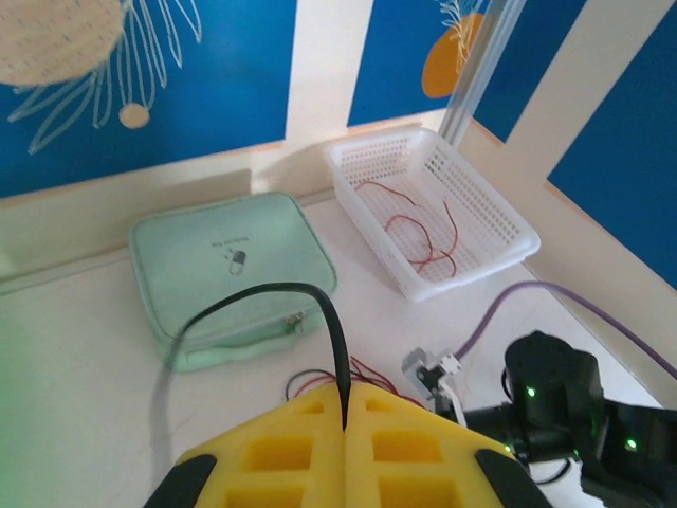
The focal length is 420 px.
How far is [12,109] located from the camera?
463 mm

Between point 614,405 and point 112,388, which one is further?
point 112,388

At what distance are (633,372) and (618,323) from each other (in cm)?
9.1

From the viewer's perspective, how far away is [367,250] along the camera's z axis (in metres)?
0.751

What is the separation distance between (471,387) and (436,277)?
197mm

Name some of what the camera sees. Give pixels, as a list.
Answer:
- black cable (267, 287)

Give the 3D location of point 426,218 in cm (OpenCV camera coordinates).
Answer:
(17.3, -6.9, 82.1)

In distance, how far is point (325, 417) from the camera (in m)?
0.076

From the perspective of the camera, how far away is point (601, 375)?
666 millimetres

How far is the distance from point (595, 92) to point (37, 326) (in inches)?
35.39

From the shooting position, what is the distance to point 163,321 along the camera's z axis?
1.642 feet

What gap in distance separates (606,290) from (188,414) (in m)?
0.714

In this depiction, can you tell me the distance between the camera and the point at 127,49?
0.479 metres

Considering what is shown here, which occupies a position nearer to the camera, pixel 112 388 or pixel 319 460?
pixel 319 460

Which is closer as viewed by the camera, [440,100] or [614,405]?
[614,405]

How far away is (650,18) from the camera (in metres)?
0.573

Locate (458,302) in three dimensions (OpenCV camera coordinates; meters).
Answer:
(0.204, 0.083, 0.711)

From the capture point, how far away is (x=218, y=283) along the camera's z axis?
1.808 feet
